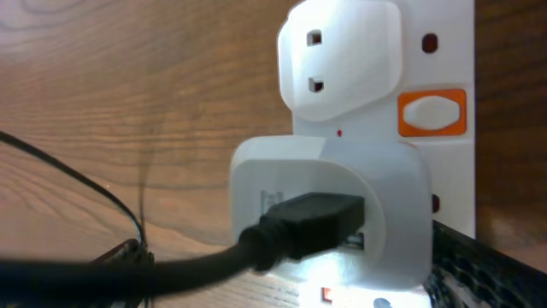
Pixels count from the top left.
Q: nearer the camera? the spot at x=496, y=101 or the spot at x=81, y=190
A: The spot at x=496, y=101
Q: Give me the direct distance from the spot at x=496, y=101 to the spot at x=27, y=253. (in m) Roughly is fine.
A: ~0.50 m
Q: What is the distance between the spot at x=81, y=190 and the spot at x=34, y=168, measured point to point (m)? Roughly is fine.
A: ~0.11 m
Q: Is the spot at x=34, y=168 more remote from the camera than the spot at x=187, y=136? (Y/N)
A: Y
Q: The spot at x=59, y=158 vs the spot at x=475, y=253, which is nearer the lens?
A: The spot at x=475, y=253
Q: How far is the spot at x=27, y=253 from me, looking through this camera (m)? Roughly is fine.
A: ~0.36 m
